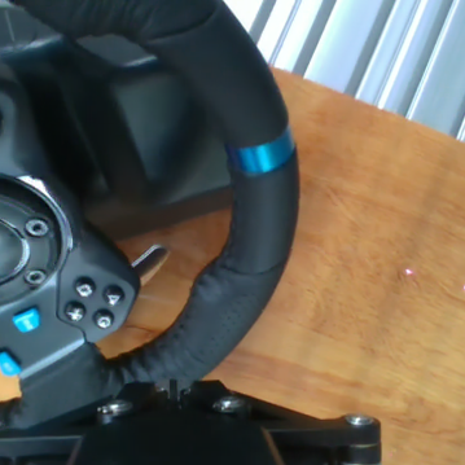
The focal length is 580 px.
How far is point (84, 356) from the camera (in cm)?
29.0
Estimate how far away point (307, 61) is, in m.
0.423
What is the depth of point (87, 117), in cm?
29.1
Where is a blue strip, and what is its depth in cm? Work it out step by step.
Location: (259, 159)
Edges: (233, 165), (294, 144)
Apparent size = √((294 - 233)² + (165 - 144)²) = 65 px
True size ≈ 2.5 cm
Depth = focal length × true size / apparent size = 580 × 2.5 / 65 = 22.3 cm
